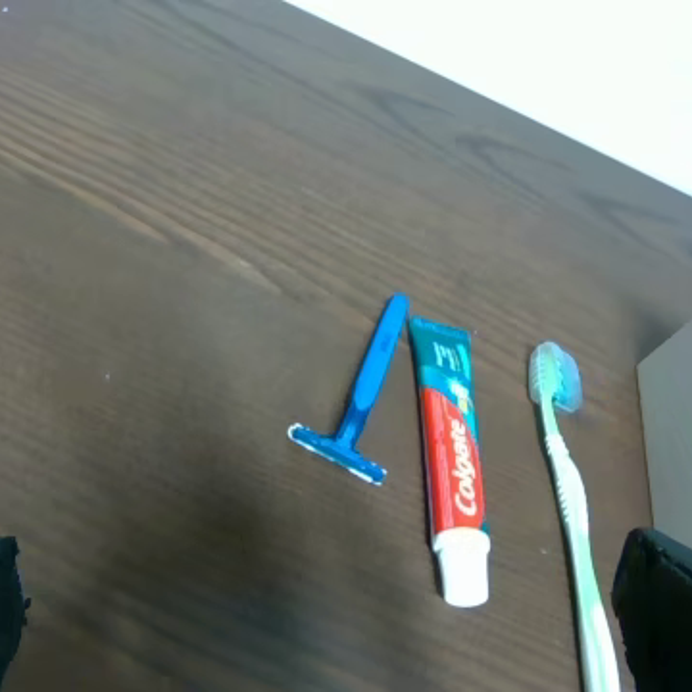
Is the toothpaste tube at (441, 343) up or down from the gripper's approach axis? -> Down
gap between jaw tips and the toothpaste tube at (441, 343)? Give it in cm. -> About 23.4 cm
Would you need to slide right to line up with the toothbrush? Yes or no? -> Yes
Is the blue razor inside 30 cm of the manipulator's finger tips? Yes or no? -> Yes
